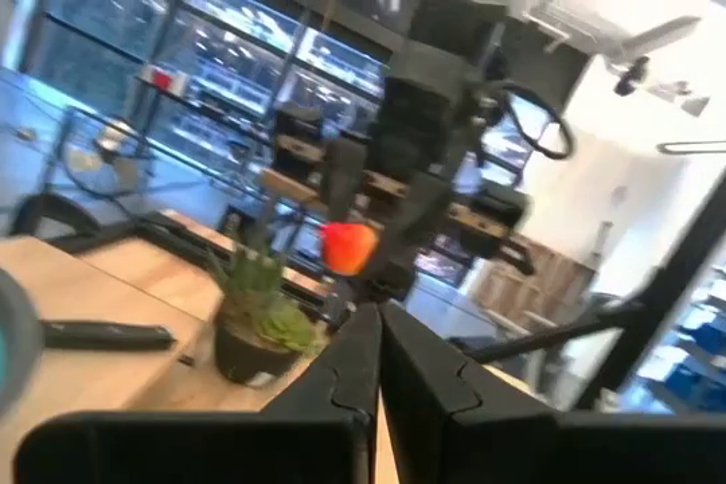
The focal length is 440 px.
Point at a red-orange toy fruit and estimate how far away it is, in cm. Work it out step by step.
Position in the image: (348, 237)
Endpoints: (350, 223), (350, 274)
Size in pixels = 274 - 223 = 51 px
Actual size ~ 2.9 cm
Depth = focal length * actual size / size in pixels = 440 * 2.9 / 51 = 25.0 cm
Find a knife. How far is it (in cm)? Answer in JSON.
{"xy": [67, 334], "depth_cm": 30.1}
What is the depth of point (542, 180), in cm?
416.6
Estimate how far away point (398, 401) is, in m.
0.08
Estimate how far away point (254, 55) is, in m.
4.28
